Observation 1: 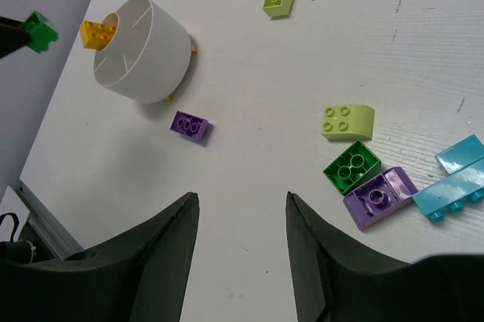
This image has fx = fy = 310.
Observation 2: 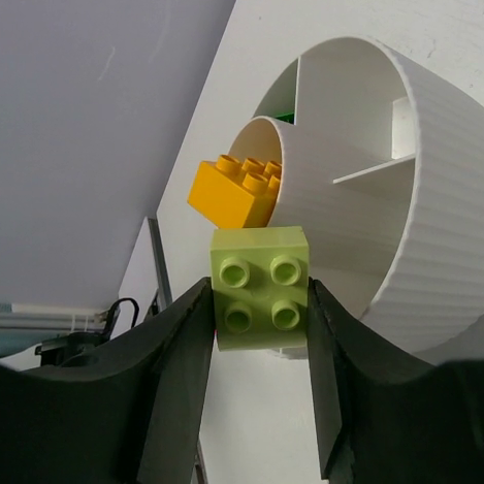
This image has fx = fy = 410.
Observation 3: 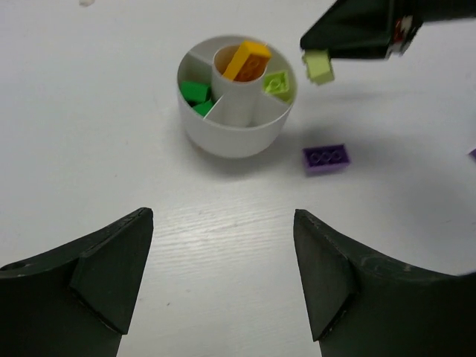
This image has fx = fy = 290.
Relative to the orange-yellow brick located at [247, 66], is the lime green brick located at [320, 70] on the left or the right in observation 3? right
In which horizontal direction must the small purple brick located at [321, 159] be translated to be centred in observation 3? left
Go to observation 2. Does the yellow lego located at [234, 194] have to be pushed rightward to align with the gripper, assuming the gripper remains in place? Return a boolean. true
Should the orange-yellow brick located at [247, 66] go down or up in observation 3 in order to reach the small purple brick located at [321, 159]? down
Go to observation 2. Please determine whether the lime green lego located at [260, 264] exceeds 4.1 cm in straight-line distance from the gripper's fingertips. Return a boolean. false
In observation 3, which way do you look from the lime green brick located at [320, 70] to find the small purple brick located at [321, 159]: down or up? down
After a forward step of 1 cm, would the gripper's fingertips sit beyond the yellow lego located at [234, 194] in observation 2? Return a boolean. false
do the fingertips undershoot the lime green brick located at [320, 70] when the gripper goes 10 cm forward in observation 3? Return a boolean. true
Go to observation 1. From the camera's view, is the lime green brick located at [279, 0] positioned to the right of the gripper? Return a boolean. true
